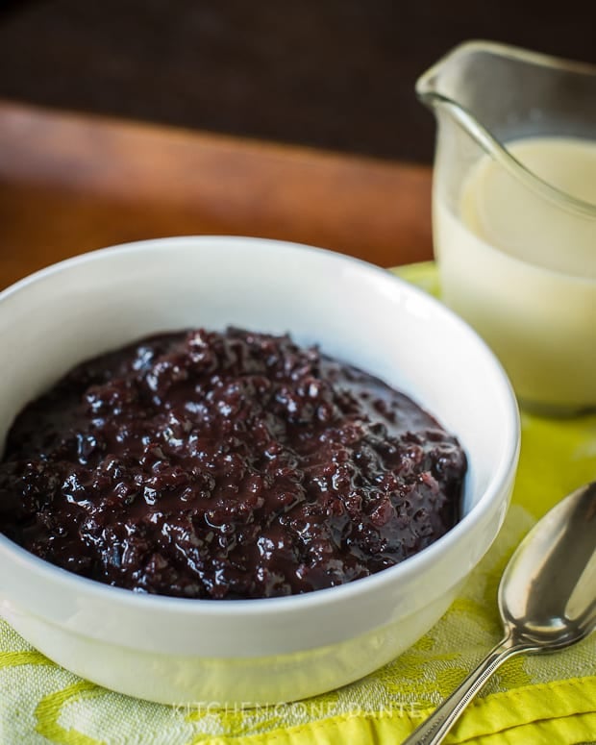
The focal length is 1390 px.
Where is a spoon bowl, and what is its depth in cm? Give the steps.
Pixel: (555, 576)
Edges: (533, 645), (582, 487)
Span in pixels = √((582 − 533)² + (645 − 487)²) = 165 px
Actual span ≈ 3.9 cm
Distance from the camera = focal length × actual span / span in pixels = 1390 × 3.9 / 165 = 32.9 cm
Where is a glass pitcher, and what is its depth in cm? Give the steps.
Pixel: (520, 214)
Edges: (494, 44), (549, 410)
Span in pixels = √((549 − 494)² + (410 − 44)²) = 370 px
Actual span ≈ 10.3 cm
Distance from the camera = focal length × actual span / span in pixels = 1390 × 10.3 / 370 = 38.7 cm
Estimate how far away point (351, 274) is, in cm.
36.8
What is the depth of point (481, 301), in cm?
38.5
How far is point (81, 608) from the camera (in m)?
0.27
